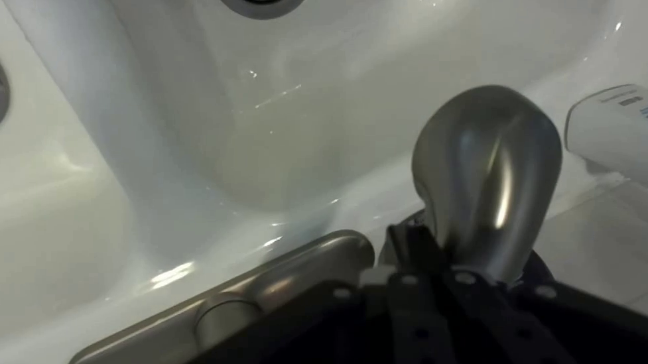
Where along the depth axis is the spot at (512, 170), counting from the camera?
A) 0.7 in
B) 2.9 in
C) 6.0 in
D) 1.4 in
C
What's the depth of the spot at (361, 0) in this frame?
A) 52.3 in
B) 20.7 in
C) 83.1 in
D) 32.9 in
B
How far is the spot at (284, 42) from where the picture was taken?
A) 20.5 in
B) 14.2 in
A
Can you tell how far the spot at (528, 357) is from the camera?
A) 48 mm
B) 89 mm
B
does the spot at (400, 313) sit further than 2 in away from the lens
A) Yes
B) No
A
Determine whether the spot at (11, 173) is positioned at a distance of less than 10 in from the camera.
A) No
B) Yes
A
